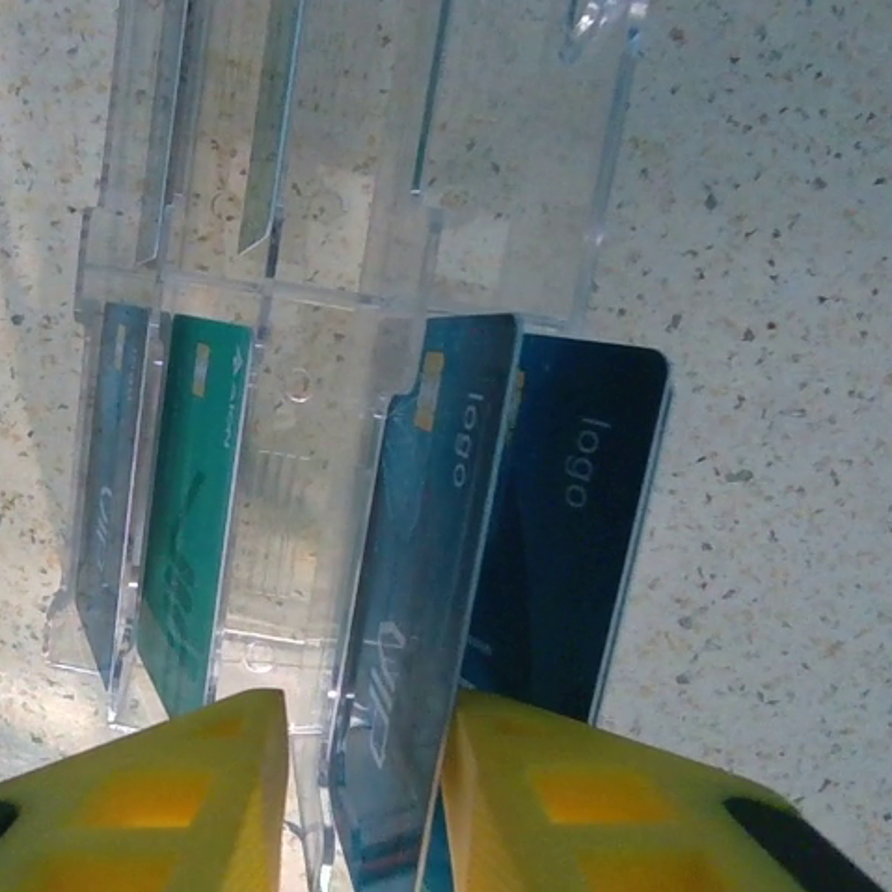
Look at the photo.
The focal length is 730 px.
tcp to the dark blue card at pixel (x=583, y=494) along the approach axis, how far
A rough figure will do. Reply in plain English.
Approx. 11mm.

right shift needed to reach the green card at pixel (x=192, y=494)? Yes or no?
no

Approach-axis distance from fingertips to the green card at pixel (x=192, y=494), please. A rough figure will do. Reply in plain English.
Looks like 61mm.

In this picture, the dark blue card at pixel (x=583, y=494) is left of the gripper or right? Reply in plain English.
Right for the dark blue card at pixel (x=583, y=494).

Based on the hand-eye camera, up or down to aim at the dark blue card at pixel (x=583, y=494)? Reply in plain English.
Shift up, then it points at the dark blue card at pixel (x=583, y=494).

